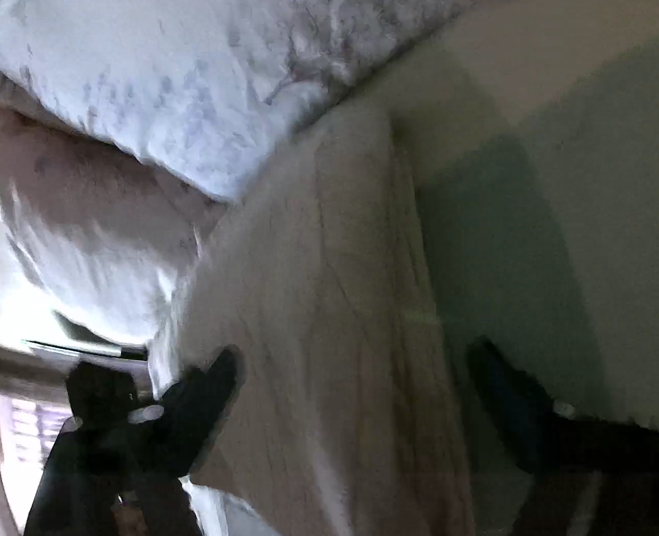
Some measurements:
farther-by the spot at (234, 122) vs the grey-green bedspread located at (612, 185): 0.118 m
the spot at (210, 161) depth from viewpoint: 0.240 m
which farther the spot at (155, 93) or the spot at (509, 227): the spot at (155, 93)
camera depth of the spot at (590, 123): 0.083 m
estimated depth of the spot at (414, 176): 0.152 m
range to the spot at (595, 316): 0.077 m
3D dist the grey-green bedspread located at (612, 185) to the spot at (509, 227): 0.048 m
